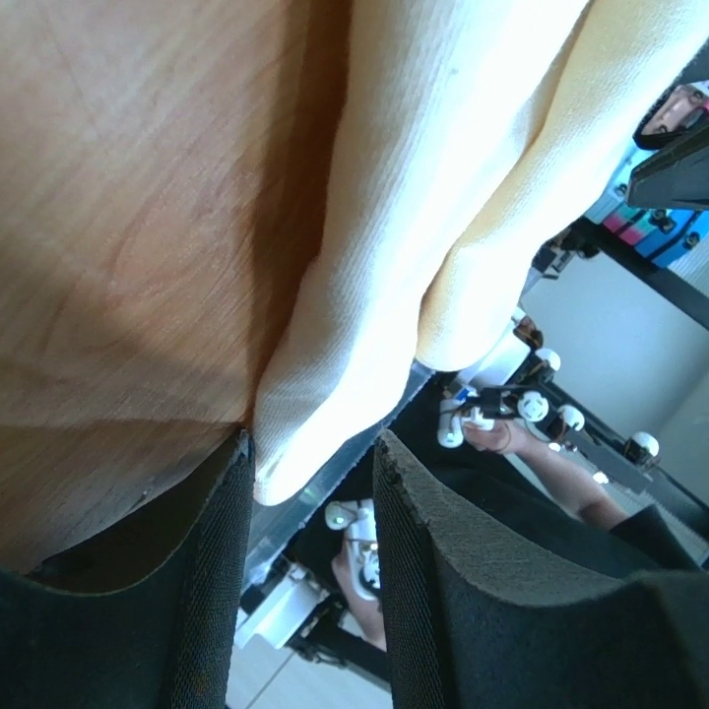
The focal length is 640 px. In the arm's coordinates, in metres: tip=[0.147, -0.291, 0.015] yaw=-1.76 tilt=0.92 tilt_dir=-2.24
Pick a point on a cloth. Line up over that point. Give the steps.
Cloth: at (437, 185)
Where the gripper would land: (303, 437)
Gap right in the image: about 0.024 m
Gap up in the image: about 0.079 m
Image right, in the arm's axes = (cos(yaw), sin(yaw)) = (cos(-1.76), sin(-1.76)) = (-0.188, -0.982)
Image up, in the arm's axes = (-sin(yaw), cos(yaw)) = (0.982, -0.188)
Move = gap right * image right + gap up * image up = 0.024 * (-0.188, -0.982) + 0.079 * (0.982, -0.188) = (0.073, -0.038) m
Target = tip + move = (0.147, -0.291) + (0.073, -0.038) = (0.220, -0.329) m
Length of the move = sqrt(0.073^2 + (-0.038)^2) = 0.082 m
Lined up already (within 0.02 m)? 0.082 >= 0.02, so no
